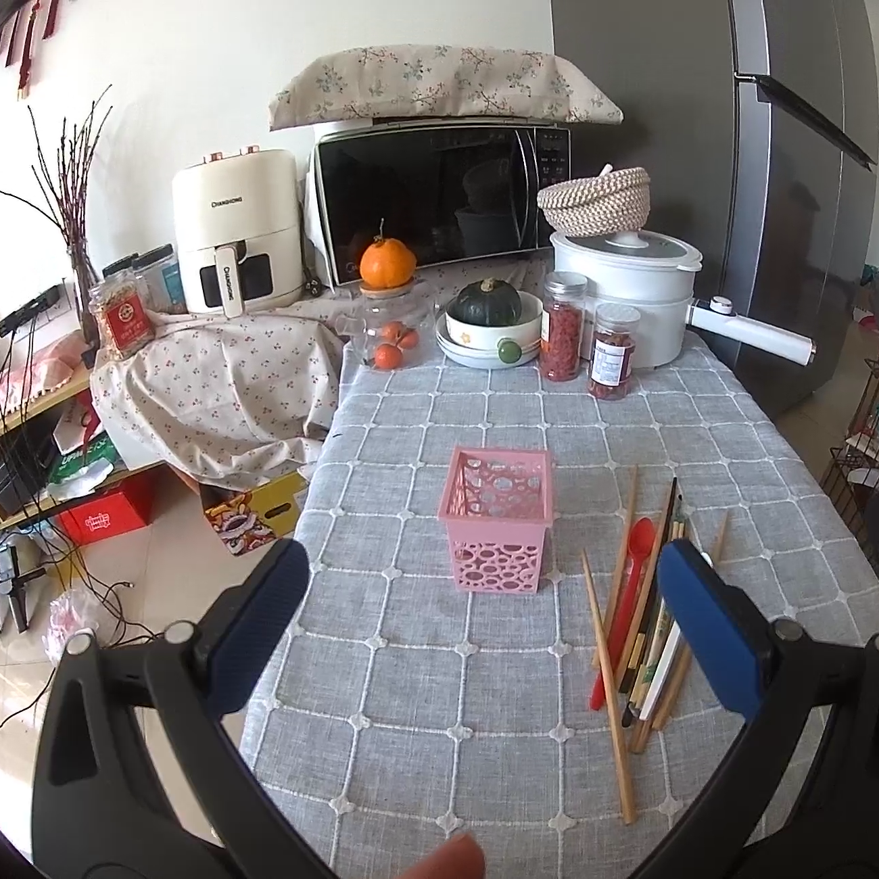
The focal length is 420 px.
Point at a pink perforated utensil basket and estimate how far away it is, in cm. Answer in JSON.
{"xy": [498, 520], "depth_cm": 26.6}
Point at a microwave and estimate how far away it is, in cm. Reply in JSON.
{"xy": [443, 197], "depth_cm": 60.6}
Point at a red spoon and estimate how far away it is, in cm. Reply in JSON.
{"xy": [626, 602], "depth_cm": 30.2}
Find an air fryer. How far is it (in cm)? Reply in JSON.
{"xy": [235, 234], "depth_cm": 53.2}
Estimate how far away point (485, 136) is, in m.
0.56
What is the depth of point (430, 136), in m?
0.53
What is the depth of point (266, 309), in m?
0.62
